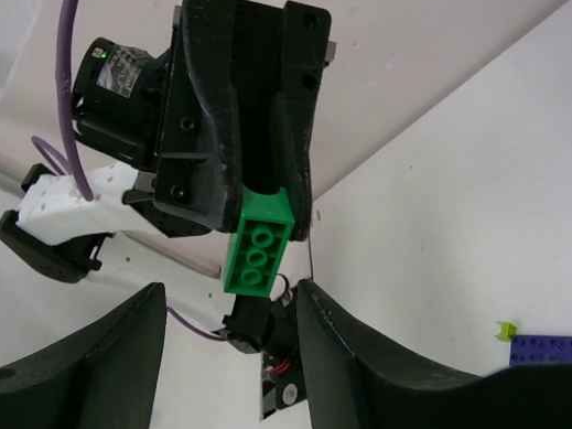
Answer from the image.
Q1. Is the closest approach of the TCP's axis to the green brick seen at [258, 245] within 1.6 in?
(a) Yes
(b) No
A1. (a)

Q2. you're the gripper. is the purple brick seen at [529, 350] less than 10 in from your fingertips?
(a) Yes
(b) No
A2. (b)

Q3. From the camera, how far is the green brick seen at [258, 245]?
(a) 51.3 in
(b) 5.3 in
(c) 24.0 in
(d) 11.2 in
A3. (b)

